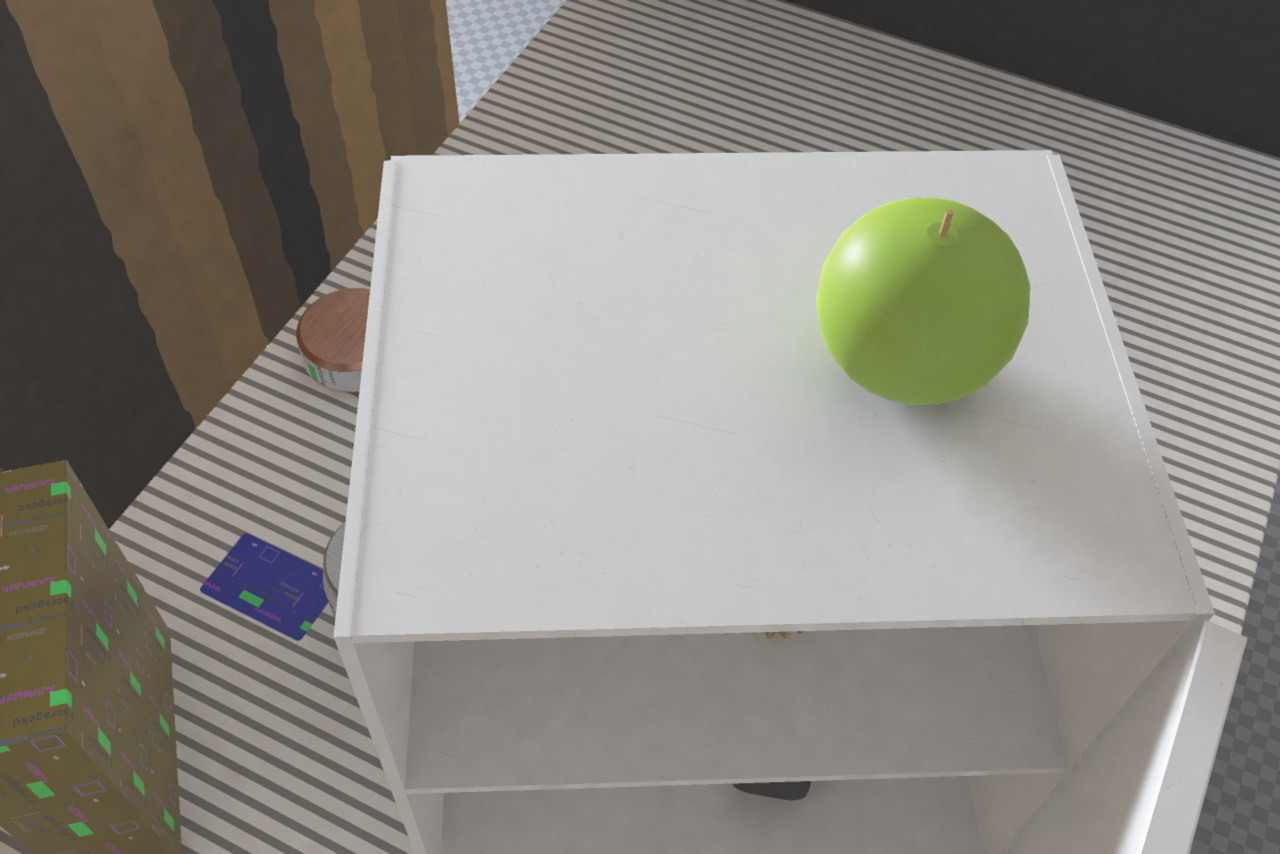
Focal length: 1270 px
Which object lies further away from the lens, the spot at pixel (x=1202, y=687) or the card @ (x=269, y=586)?
card @ (x=269, y=586)
Can you measure the card @ (x=269, y=586) to the spot at pixel (x=43, y=785)? (Unit: millimeters)
260
What distance is there between the spot at pixel (x=732, y=781) and the spot at pixel (x=186, y=487)? (Unit: millimeters)
567
